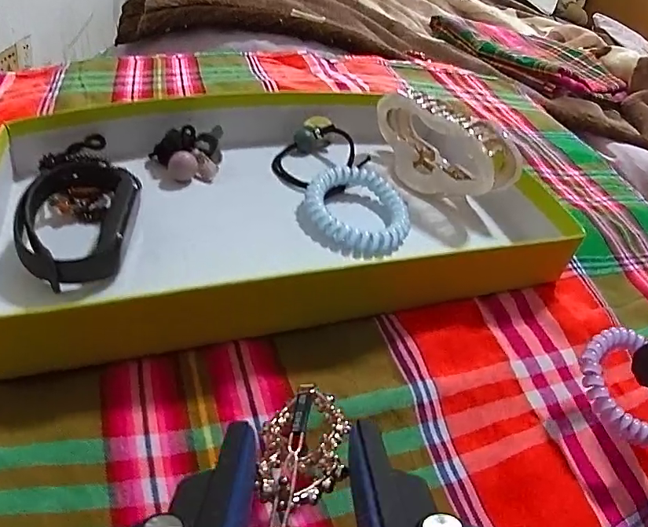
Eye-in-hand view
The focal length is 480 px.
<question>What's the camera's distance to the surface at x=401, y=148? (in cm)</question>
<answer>28.3</answer>
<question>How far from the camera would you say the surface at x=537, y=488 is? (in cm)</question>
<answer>14.9</answer>
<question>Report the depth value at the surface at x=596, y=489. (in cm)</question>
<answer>15.1</answer>
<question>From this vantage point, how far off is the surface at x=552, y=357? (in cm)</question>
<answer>20.1</answer>
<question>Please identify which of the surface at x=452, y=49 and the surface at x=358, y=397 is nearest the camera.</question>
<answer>surface at x=358, y=397</answer>
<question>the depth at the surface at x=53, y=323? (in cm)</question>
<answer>13.1</answer>
